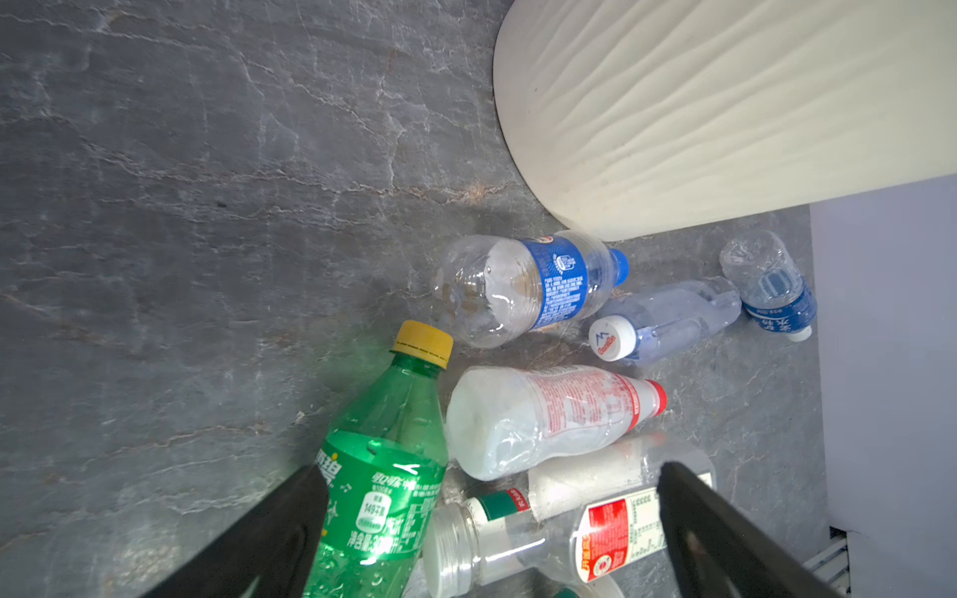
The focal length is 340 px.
Tell me, which is farther from the gripper's fingertips: the yellow cap near [423, 341] or the white cap near [613, 339]?
=> The white cap
Tell me if the green bottle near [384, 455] is on the left or right side of the fingertips as seen in the image.
=> Left
I need the green bottle at the blue label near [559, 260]. Do I move it left or right in the picture?
=> Right
Which vertical direction in image space decreases the gripper's distance from the blue label?
=> Up
To reach where the white cap near [613, 339] sits, must the green bottle move closer to the camera or farther from the camera?
=> Farther
moving the gripper 8 cm forward: do the fingertips end up past the blue label?
=> No
In the picture, does the path from the white cap near [613, 339] to the green bottle go down or up?
=> Down
